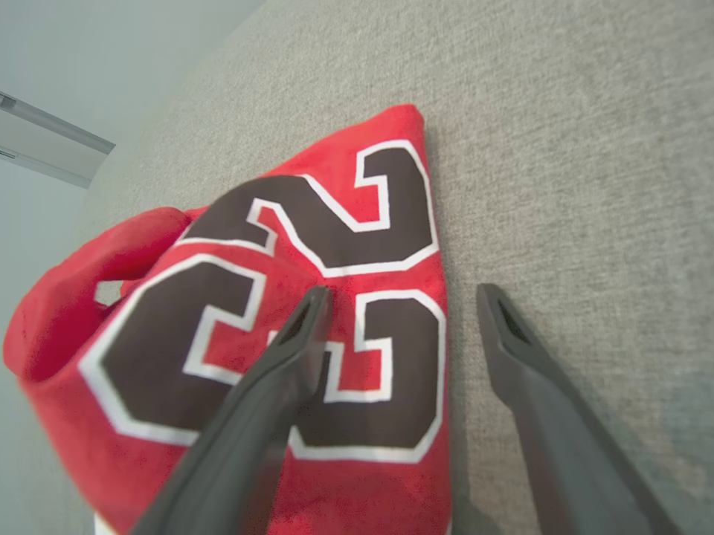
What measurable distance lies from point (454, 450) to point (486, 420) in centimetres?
1.2

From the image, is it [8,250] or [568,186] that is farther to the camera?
[8,250]

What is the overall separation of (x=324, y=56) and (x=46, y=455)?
41.0 cm

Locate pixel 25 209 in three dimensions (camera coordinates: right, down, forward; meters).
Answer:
(-0.726, -0.128, 0.840)

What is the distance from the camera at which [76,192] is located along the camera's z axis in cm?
92.1

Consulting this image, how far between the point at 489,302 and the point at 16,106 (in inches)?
46.90

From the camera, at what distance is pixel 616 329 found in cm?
7.4

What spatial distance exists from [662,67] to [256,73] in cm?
20.3

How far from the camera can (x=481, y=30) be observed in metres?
0.117

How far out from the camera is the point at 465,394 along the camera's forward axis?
0.093 metres

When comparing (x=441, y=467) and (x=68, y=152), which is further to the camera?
(x=68, y=152)

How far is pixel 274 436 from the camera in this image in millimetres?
70

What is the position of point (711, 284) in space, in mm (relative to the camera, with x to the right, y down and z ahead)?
(70, 4, 65)

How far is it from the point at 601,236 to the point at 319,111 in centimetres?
12.7

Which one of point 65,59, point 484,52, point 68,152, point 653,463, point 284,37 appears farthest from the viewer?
point 68,152

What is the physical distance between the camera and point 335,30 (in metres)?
0.176

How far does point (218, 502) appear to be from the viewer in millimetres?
56

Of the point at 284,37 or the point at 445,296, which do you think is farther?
the point at 284,37

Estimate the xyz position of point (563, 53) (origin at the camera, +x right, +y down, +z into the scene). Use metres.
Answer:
(0.058, -0.060, 0.096)

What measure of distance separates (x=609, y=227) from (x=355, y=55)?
0.424 feet

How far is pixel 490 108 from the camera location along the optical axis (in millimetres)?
107

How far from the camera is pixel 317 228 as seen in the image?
11.5 cm

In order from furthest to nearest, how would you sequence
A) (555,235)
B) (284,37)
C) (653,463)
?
(284,37) → (555,235) → (653,463)
